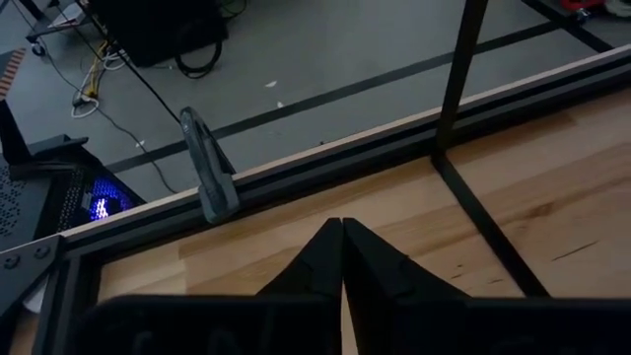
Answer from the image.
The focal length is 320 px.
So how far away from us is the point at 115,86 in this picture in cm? 210 centimetres
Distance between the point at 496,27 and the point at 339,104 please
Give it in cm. 98 centimetres
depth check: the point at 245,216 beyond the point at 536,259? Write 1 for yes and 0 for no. 1
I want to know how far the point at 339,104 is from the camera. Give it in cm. 160 centimetres
